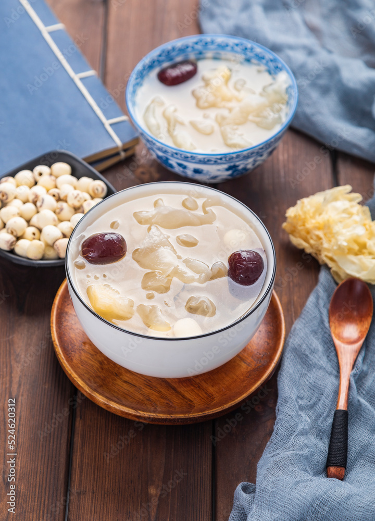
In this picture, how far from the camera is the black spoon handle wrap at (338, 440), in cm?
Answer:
Close to 42.3 centimetres.
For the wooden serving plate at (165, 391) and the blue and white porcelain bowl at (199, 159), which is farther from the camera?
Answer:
It's the blue and white porcelain bowl.
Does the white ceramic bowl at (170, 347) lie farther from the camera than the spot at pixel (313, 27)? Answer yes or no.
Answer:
no
